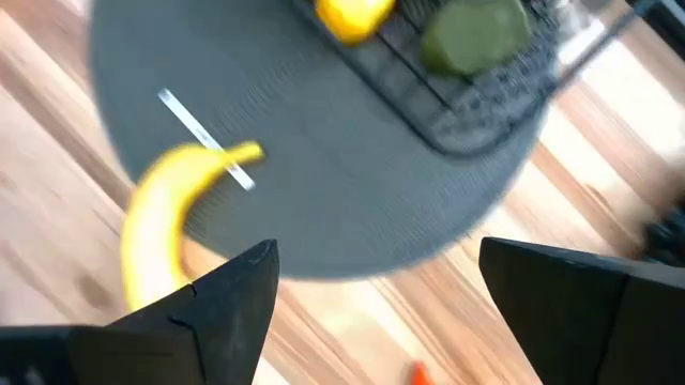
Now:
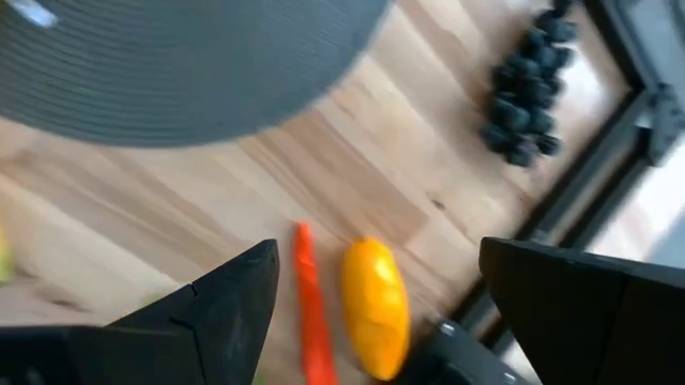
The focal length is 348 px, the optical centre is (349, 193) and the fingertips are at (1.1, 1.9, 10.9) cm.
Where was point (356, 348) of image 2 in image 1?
out of view
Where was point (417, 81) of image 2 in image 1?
[553, 234]
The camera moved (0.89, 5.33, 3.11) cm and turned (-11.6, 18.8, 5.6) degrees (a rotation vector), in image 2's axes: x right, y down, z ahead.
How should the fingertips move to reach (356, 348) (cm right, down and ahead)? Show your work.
Same point in image 1: out of view, so can't triangulate
Estimated depth: about 27.2 cm
Right of the camera = (x - centre x) * depth / focal length = (356 - 349) * 27.2 / 348 = 0.5 cm
Down from the camera = (y - centre y) * depth / focal length = (348 - 193) * 27.2 / 348 = 12.1 cm
From the fingertips = (right, down, depth) - fingertips = (0.5, 12.1, 27.2) - (1.1, 1.9, 10.9) = (-0.6, 10.2, 16.3) cm
Between the fingers? no
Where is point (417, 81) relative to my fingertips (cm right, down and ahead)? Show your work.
Same point in image 1: (553, 234)
Lens distortion: small
With the camera's turn undone = (553, 234) rotated by (11.6, -18.8, -5.6) degrees = (420, 150)
Shift in y = 150 - 81 = 69 px
Pixels from centre = 150 - 193 = -43 px
Depth = (focal length * move down - pixels from centre * move ahead) / shift = (348 * 5.33 - (-43) * 3.11) / 69 = (1854.84 - (-133.73)) / 69 = 1988.57 / 69 = 28.8 cm
Right of the camera = (x - centre x) * depth / focal length = (417 - 349) * 28.8 / 348 = 5.6 cm
Down from the camera = (y - centre y) * depth / focal length = (81 - 193) * 28.8 / 348 = -9.3 cm
From the fingertips = (right, down, depth) - fingertips = (5.6, -9.3, 28.8) - (1.1, 1.9, 10.9) = (4.5, -11.2, 17.9) cm
Between the fingers? no
